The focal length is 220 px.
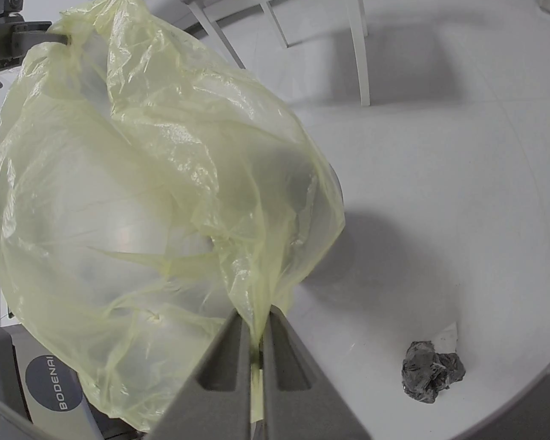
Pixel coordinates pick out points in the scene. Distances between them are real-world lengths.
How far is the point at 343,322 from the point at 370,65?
750 millimetres

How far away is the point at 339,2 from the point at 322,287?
1.227m

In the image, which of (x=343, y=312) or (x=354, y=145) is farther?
(x=354, y=145)

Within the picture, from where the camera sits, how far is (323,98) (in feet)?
2.055

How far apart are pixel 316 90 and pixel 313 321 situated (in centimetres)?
66.6

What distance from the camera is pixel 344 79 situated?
0.615 m

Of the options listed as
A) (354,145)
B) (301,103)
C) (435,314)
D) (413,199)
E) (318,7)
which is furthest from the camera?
(318,7)

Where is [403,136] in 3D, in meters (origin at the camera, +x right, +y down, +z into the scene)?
(0.333, -0.203, 0.499)

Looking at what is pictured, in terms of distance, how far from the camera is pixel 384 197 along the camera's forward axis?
0.485m

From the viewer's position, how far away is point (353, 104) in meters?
0.578

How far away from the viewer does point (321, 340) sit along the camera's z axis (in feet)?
1.492

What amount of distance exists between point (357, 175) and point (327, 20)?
31.06 inches

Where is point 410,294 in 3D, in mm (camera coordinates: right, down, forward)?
(278, 156, 413)

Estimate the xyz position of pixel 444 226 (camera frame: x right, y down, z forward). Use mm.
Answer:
(363, 22, 417)

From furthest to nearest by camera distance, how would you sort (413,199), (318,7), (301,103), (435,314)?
(318,7) > (301,103) > (413,199) > (435,314)

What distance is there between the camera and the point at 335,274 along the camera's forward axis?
19.09 inches

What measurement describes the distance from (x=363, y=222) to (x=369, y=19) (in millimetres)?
844

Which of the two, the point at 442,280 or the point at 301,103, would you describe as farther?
the point at 301,103

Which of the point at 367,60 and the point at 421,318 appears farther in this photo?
the point at 367,60

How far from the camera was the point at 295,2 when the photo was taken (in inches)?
34.51

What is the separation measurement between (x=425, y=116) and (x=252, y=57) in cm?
76.7

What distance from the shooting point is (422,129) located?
48.3 centimetres

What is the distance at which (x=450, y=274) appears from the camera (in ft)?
1.272
